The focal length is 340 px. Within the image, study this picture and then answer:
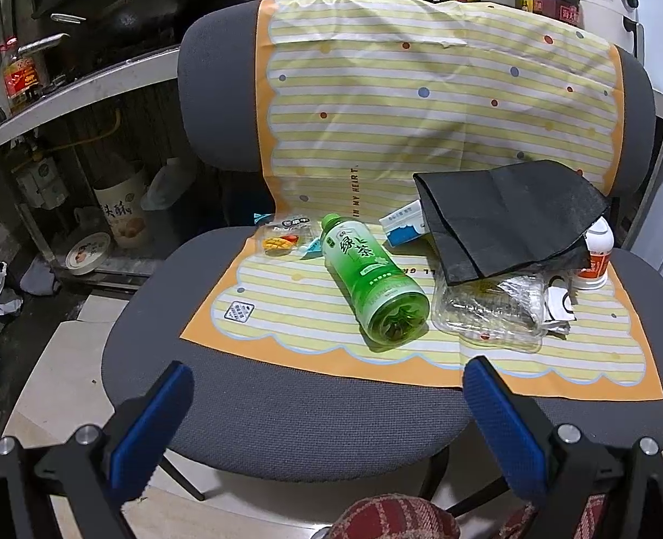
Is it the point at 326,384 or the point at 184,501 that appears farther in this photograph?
the point at 184,501

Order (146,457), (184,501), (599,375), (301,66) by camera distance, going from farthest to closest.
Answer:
(184,501) > (301,66) > (599,375) > (146,457)

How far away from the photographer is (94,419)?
70.1 cm

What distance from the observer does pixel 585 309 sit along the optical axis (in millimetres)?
345

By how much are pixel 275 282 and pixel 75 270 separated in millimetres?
1035

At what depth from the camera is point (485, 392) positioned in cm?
9.5

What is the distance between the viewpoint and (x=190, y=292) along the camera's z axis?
402 mm

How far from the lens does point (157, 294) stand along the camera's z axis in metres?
0.40

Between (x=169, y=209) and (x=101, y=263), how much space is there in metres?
0.44

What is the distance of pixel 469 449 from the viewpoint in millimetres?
633

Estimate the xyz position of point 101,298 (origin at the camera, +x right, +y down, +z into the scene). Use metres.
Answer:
(-0.860, 0.105, 1.040)

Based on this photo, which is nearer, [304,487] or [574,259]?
[574,259]

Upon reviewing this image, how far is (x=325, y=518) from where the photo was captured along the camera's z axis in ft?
1.81

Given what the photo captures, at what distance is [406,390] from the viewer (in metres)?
0.29

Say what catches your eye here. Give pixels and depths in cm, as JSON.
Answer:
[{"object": "small snack wrapper", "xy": [283, 237], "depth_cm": 48.0}, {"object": "green bottle", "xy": [372, 281], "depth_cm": 31.0}, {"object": "black bag", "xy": [503, 221], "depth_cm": 34.6}, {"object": "striped mat", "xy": [416, 123], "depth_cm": 40.7}, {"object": "grey chair", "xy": [307, 422], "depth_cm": 27.3}, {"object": "blue-and-white carton", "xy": [402, 224], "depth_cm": 41.2}]

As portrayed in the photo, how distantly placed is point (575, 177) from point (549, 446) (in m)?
0.39

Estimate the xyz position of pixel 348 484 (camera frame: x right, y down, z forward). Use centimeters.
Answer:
(3.7, 45.5, 60.9)

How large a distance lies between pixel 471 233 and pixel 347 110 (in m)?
0.23
